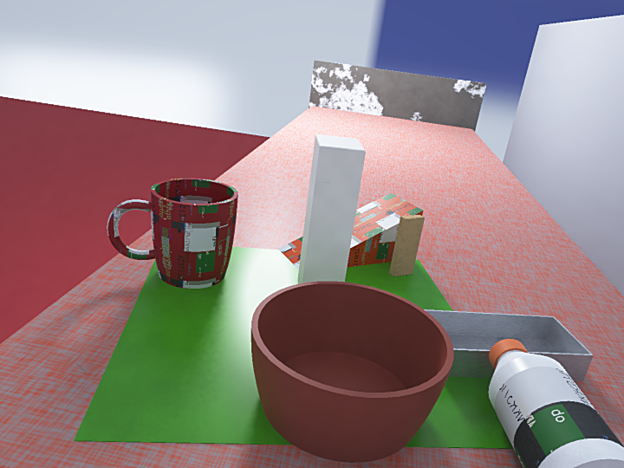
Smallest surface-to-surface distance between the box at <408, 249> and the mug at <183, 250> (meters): 0.187
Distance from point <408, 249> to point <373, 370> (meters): 0.205
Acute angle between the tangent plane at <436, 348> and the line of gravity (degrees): 6
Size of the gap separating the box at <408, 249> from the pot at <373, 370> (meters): 0.163
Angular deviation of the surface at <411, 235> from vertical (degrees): 0
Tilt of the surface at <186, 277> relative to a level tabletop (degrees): 80
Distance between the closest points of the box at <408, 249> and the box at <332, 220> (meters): 0.077
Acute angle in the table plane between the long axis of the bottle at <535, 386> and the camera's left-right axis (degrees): 89
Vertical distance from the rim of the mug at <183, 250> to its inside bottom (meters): 0.091
